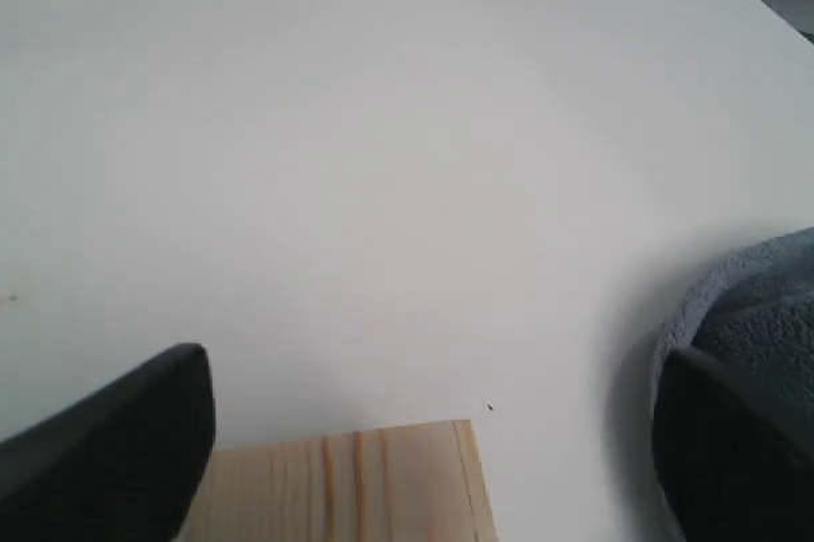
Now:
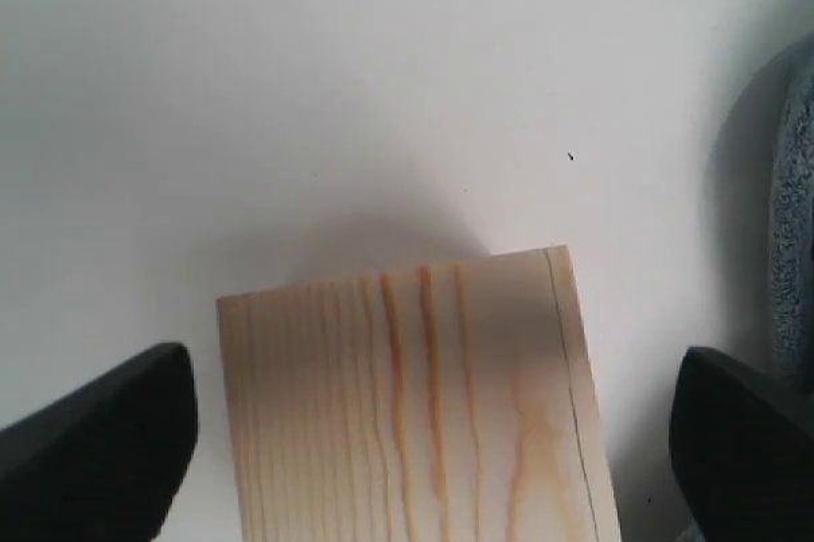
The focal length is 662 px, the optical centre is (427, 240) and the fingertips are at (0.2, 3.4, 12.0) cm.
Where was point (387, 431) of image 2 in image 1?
out of view
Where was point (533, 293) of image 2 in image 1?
[443, 452]
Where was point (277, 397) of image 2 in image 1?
out of view
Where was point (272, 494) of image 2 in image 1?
out of view
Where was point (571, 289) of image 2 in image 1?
[473, 449]
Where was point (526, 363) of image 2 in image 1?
[438, 511]
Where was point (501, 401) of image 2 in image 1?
[417, 541]
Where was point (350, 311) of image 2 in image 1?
[295, 466]
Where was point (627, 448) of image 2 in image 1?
out of view
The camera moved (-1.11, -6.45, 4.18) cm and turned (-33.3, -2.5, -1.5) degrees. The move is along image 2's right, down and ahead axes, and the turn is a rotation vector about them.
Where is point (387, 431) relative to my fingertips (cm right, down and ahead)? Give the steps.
Match in image 1: out of view, so can't triangulate
Estimated depth ≈ 14.2 cm
Right of the camera = (x - centre x) * depth / focal length = (387 - 427) * 14.2 / 662 = -0.9 cm
Down from the camera = (y - centre y) * depth / focal length = (431 - 240) * 14.2 / 662 = 4.1 cm
Offset = (right, down, depth) - fingertips = (-0.9, 4.1, 14.2) - (0.2, 3.4, 12.0) = (-1.1, 0.7, 2.2) cm
Between the fingers? no
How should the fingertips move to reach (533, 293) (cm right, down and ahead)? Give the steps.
Match in image 1: (443, 452)
Lens distortion: small
With the camera's turn undone = (443, 452) rotated by (33.3, 2.5, 1.5) degrees = (472, 57)
Disparity in y = 57 - 293 = -236 px
Pixels from centre = 57 - 240 = -183 px
Depth = (focal length * move down - pixels from centre * move ahead) / disparity = (662 * (-6.45) - (-183) * 4.18) / (-236) = (-4269.9 - (-764.94)) / (-236) = -3504.96 / (-236) = 14.9 cm
Right of the camera = (x - centre x) * depth / focal length = (533 - 427) * 14.9 / 662 = 2.4 cm
Down from the camera = (y - centre y) * depth / focal length = (293 - 240) * 14.9 / 662 = 1.2 cm
Offset = (right, down, depth) - fingertips = (2.4, 1.2, 14.9) - (0.2, 3.4, 12.0) = (2.2, -2.2, 2.9) cm
Between the fingers? no
